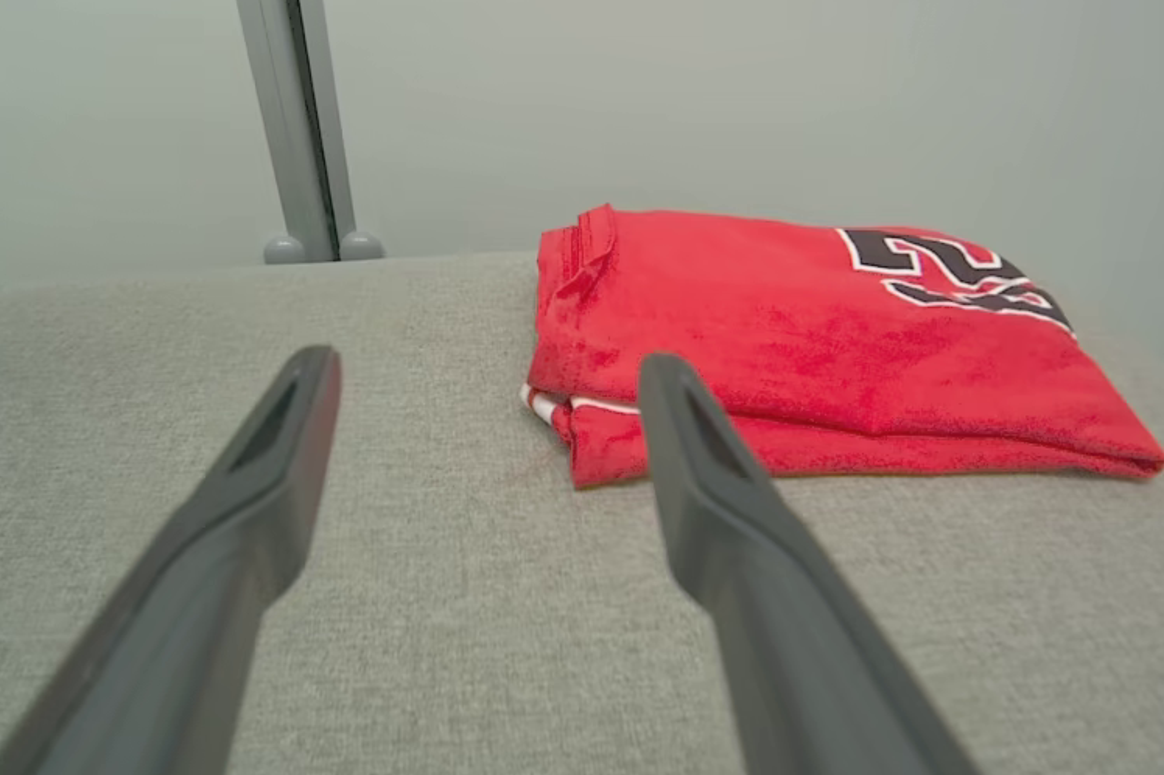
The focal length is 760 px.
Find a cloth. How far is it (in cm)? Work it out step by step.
Pixel: (887, 358)
Edges: (536, 347), (1075, 338)
Size in pixels = √((1075 − 536)² + (347 − 338)²) = 539 px
True size ≈ 19.9 cm
Depth = focal length × true size / size in pixels = 760 × 19.9 / 539 = 28.1 cm
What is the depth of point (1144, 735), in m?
0.17
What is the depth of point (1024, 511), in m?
0.23
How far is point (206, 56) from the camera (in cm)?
59.9
